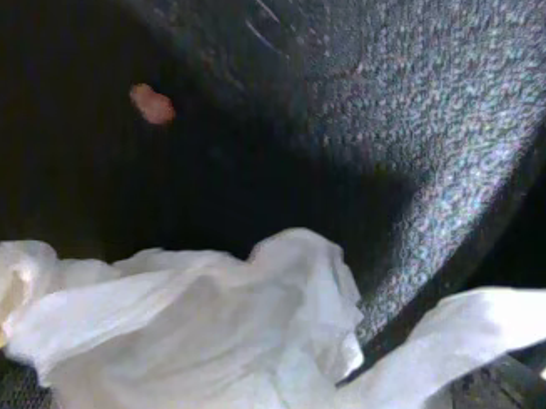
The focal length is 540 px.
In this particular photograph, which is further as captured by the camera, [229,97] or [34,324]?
[229,97]

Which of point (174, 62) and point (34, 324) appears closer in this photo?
point (34, 324)

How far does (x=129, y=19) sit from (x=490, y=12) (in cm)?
6.9

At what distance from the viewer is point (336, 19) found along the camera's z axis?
101mm

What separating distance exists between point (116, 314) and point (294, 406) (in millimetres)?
32

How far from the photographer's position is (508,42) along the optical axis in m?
0.101

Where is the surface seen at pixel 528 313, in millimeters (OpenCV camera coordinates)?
(39, 17, 87)

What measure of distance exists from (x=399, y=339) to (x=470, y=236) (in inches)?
1.17

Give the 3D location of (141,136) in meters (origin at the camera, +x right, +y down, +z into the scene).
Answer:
(-0.028, -0.014, 0.113)

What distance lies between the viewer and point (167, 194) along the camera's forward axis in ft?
0.385

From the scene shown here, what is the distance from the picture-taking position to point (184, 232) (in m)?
0.121

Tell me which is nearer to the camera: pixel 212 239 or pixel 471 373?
pixel 471 373

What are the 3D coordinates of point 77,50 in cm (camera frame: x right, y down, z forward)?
(-4.0, -3.1, 10.6)

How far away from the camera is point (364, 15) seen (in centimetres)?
10.1

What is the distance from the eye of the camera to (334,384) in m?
0.093

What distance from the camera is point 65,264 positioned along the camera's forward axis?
3.80 inches

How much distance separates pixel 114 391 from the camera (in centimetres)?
8.4

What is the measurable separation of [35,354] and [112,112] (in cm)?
5.1

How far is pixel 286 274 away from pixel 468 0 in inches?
2.37

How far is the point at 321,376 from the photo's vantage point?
3.55 inches

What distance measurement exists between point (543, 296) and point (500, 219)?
27mm
